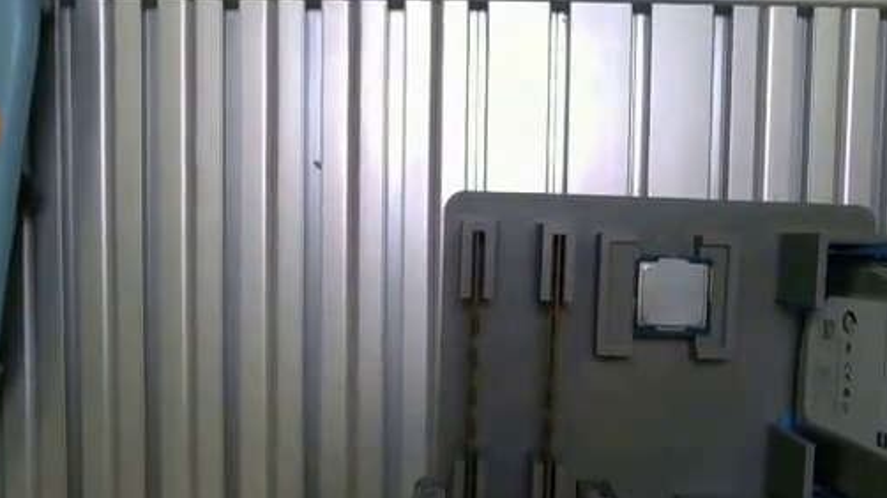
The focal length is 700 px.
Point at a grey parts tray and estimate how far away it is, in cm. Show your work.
Location: (658, 410)
Endpoints: (441, 383), (792, 396)
Size in pixels = sqrt((792 - 441)^2 + (396 - 383)^2) = 351 px
Physical size: about 16.9 cm
Distance from the camera = focal length * physical size / size in pixels = 700 * 16.9 / 351 = 33.7 cm
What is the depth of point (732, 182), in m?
0.336
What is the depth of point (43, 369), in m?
0.344
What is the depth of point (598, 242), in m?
0.329
